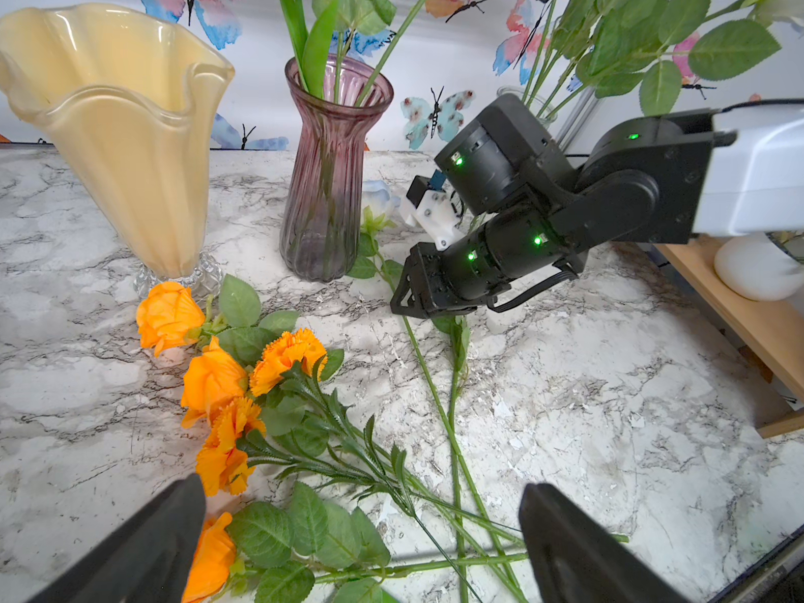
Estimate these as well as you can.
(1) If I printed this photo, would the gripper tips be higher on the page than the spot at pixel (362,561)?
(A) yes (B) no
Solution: A
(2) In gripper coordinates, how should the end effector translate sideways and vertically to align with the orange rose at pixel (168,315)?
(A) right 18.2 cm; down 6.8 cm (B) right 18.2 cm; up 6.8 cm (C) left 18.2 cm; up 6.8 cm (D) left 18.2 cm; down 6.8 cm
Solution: D
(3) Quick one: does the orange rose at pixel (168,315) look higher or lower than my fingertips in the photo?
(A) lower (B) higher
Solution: B
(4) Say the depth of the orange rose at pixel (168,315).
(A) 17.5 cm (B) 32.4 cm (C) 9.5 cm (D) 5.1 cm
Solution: B
